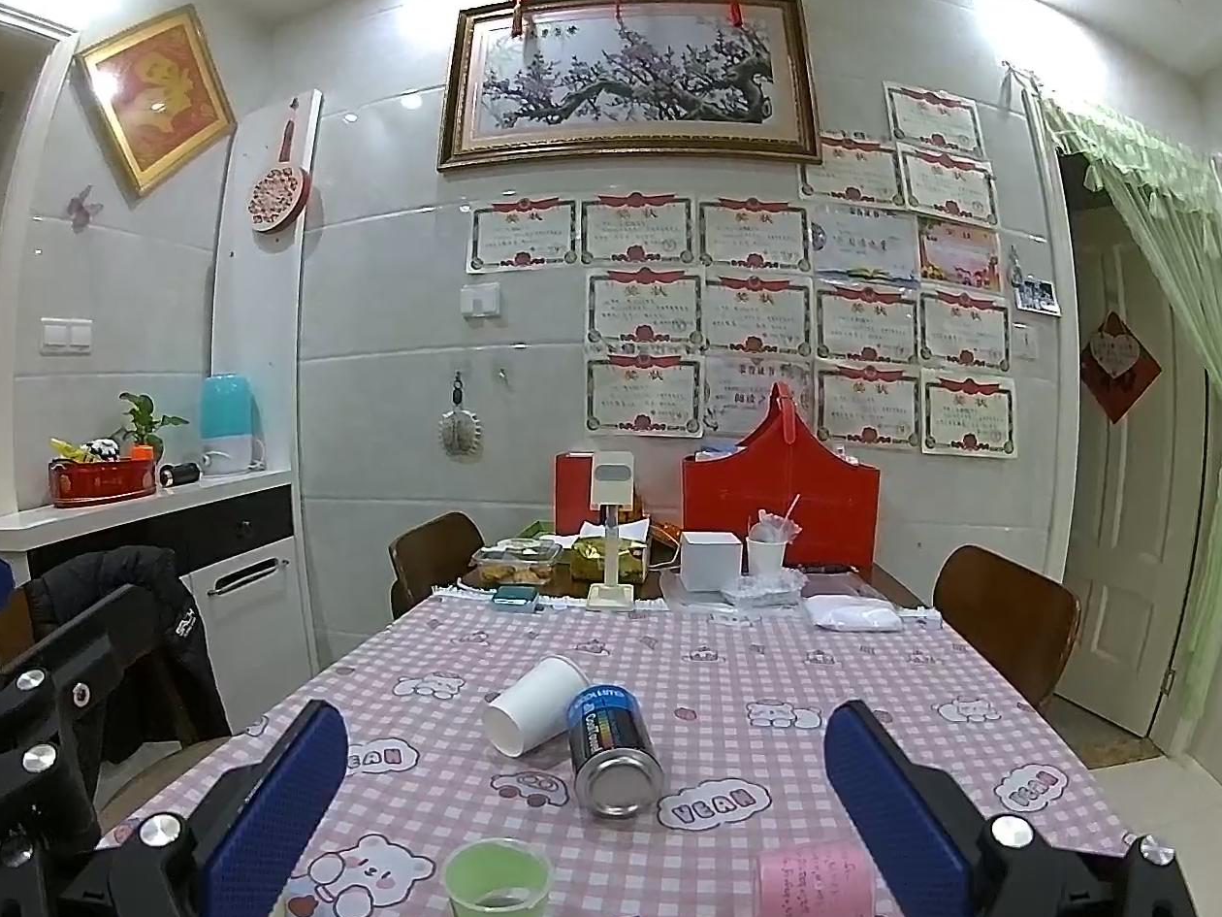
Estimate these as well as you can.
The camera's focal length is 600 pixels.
How wide is the white paper cup at [524, 716], for grasping purposes? Roughly is fine. Write numbers in words.
Answer: Six centimetres
Camera-to-white paper cup at [524, 716] range? Roughly is fine. Write numbers in words.
Answer: Forty-nine centimetres
How long would the white paper cup at [524, 716] be if I held it up to a ruler? Roughly is fine. Write numbers in words.
Answer: Ten centimetres
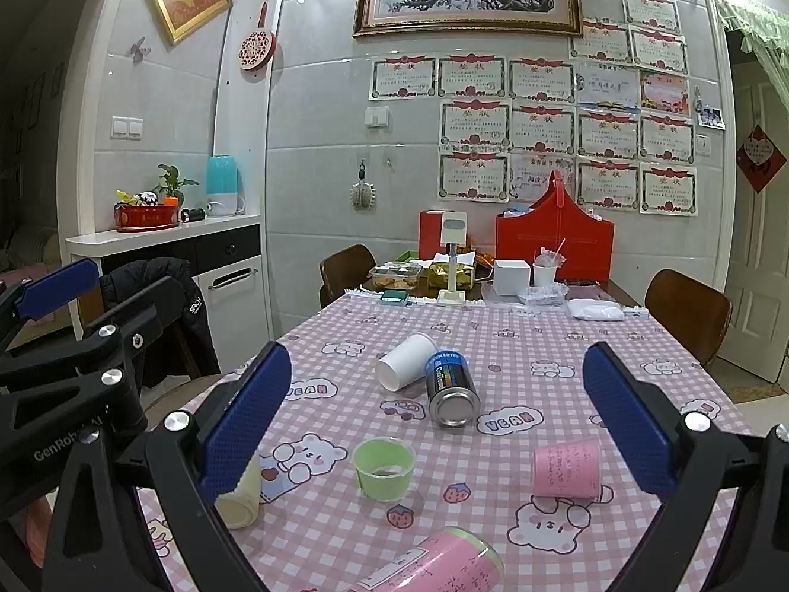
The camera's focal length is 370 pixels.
Camera-to-blue can range? Roughly is fine. Write numbers in words.
Answer: Forty-two centimetres
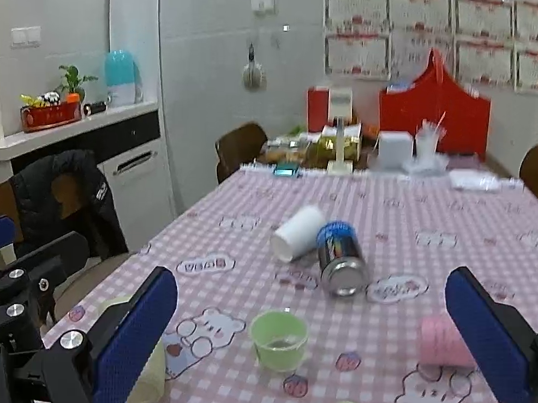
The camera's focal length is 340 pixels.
Camera-to-pink cup at [442, 346] range? Roughly is fine. Write numbers in words.
Answer: Twenty-nine centimetres
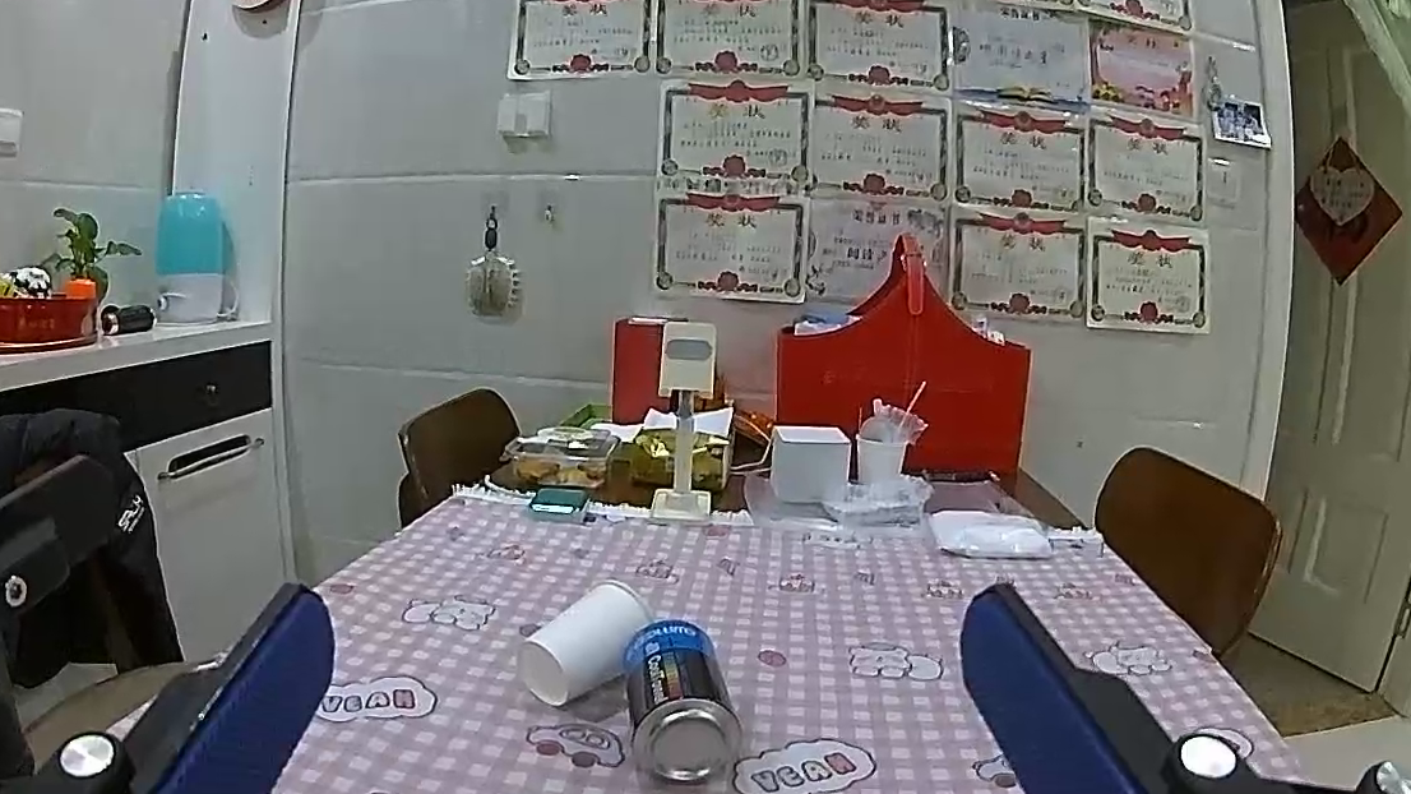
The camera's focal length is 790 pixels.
Camera-to-white paper cup at [579, 651] range? Roughly is fine. Write numbers in words.
Answer: Fifty-two centimetres
